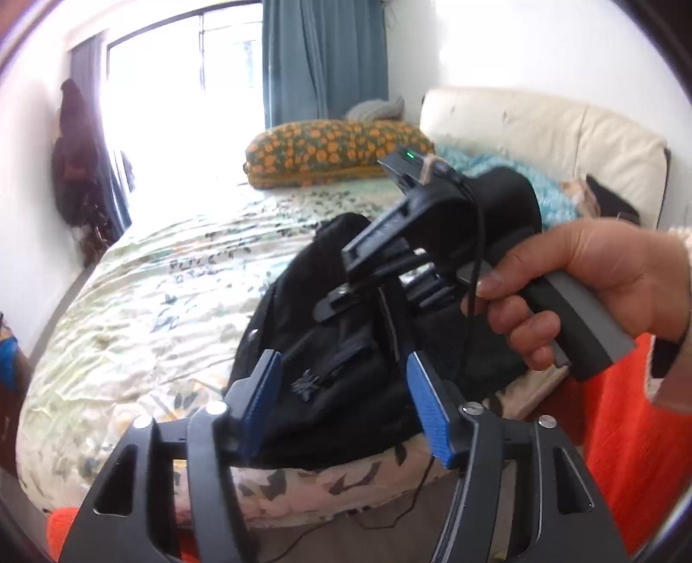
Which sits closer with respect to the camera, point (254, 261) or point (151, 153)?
point (254, 261)

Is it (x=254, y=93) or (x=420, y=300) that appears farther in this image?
(x=254, y=93)

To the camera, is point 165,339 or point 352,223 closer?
point 352,223

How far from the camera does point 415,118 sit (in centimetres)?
200.3

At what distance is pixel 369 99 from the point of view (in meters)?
2.260

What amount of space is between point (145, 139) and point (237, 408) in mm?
3458

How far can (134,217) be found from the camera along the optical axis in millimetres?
2239

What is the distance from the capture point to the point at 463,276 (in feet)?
0.501

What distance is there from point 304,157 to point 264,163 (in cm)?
18.0

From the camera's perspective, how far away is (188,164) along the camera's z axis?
96.75 inches

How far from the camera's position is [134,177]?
7.380 feet

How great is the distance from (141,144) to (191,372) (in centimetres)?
329.1

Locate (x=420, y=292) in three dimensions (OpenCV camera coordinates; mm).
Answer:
(69, 5, 231)

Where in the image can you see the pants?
[342,360]

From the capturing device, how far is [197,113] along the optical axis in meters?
2.072

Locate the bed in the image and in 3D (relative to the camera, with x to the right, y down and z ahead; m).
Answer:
(173, 303), at (-0.350, 0.035, 0.475)

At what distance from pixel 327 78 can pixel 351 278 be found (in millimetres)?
2671

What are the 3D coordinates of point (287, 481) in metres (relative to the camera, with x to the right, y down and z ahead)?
(-0.055, 0.195, 0.212)

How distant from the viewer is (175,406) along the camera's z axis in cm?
27.6
